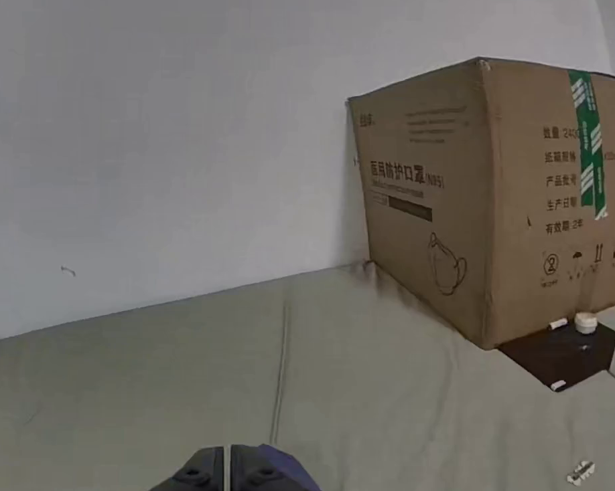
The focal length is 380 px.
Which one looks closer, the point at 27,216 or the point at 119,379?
the point at 119,379

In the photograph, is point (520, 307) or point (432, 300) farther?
point (432, 300)

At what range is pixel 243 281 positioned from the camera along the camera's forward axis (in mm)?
1152

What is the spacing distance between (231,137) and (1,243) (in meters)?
0.792

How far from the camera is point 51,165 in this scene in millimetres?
920

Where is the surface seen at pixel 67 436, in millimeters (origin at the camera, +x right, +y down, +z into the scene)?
(-399, 324, 499)

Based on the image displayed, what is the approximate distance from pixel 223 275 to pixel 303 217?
0.301 m

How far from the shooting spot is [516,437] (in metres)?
0.439

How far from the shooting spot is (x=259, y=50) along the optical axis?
1.005 m

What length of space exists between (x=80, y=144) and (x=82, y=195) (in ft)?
0.497

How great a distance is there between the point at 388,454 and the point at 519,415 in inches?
8.40

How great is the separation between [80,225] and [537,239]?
1.141 metres

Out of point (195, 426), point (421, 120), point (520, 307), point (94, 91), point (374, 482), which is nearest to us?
point (374, 482)

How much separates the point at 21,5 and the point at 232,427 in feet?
4.175

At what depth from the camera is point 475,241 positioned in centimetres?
66.2

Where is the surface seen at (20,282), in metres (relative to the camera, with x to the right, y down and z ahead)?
(-0.898, 0.096, 0.959)

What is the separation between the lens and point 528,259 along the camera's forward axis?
632 mm

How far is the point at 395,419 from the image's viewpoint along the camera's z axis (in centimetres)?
51.1

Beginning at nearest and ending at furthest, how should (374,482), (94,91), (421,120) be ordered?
1. (374,482)
2. (421,120)
3. (94,91)

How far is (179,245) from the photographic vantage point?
1075 mm

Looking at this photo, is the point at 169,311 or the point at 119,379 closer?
the point at 119,379

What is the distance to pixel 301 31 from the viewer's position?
1.019 meters

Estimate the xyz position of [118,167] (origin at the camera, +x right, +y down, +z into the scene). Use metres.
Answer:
(-0.523, -0.236, 0.979)
